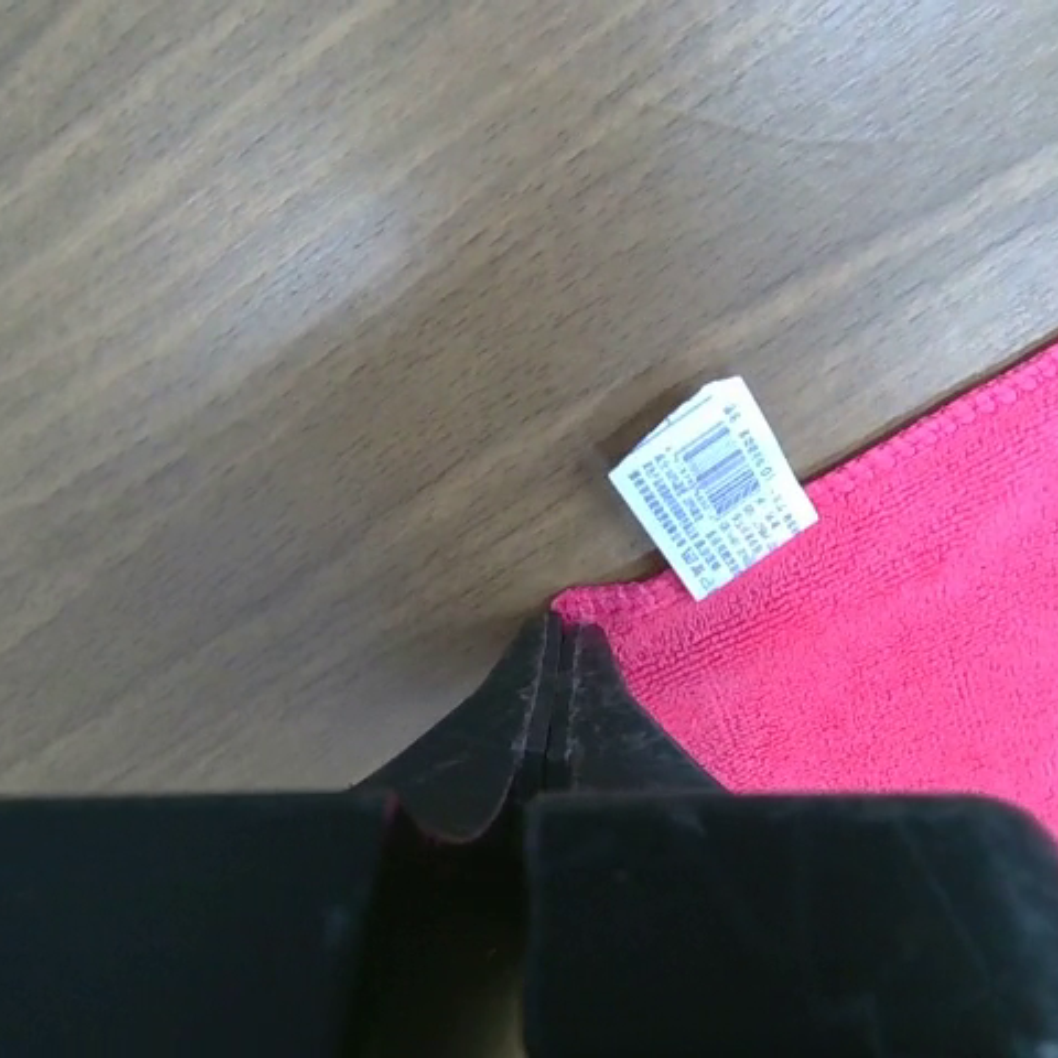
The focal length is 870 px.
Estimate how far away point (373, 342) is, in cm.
13.2
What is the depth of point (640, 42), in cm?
12.2
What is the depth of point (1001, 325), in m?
0.141
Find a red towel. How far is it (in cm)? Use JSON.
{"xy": [1037, 600], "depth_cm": 15.9}
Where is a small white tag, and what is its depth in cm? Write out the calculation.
Pixel: (708, 483)
Edges: (648, 531), (777, 442)
Size in pixels = √((777 - 648)² + (531 - 442)²) = 157 px
True size ≈ 2.4 cm
Depth = focal length × true size / size in pixels = 870 × 2.4 / 157 = 13.3 cm
